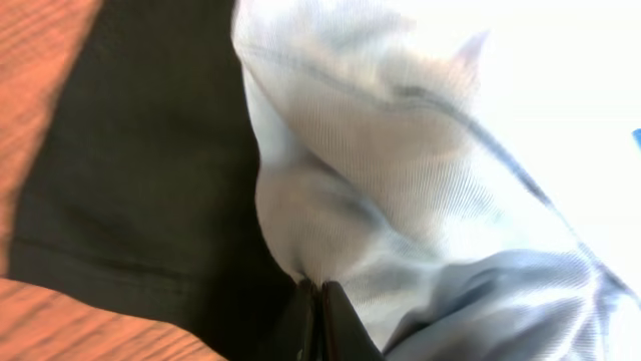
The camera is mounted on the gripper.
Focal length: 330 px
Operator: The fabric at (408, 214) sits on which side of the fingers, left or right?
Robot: right
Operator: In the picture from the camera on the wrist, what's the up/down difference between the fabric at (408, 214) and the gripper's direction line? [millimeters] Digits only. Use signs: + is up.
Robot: 16
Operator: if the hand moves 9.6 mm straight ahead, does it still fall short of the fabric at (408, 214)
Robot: Yes
